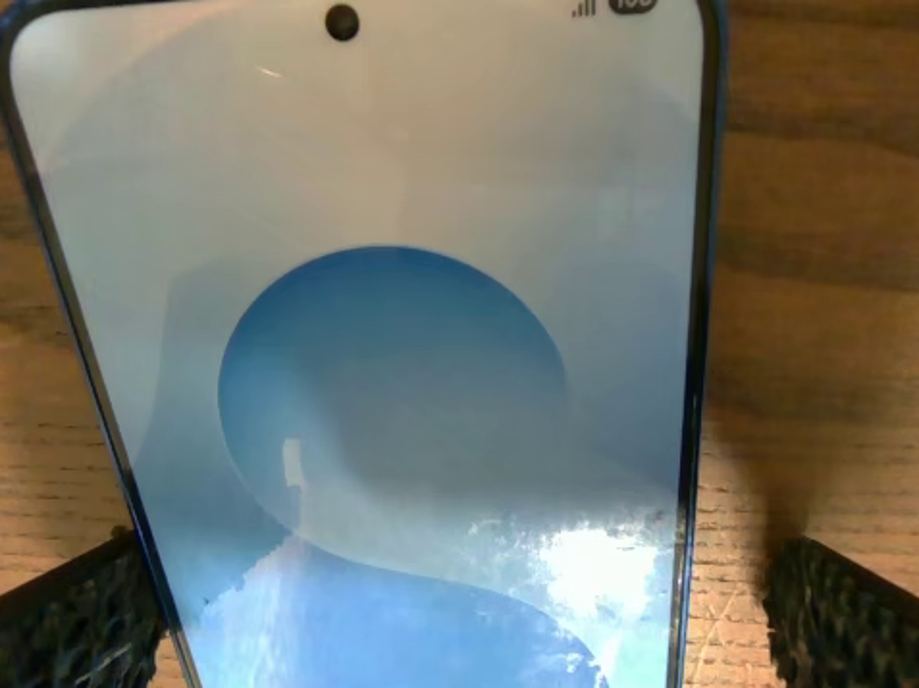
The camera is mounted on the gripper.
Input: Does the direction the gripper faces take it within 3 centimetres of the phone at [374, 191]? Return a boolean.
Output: False
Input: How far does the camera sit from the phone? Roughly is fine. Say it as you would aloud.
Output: Seven centimetres
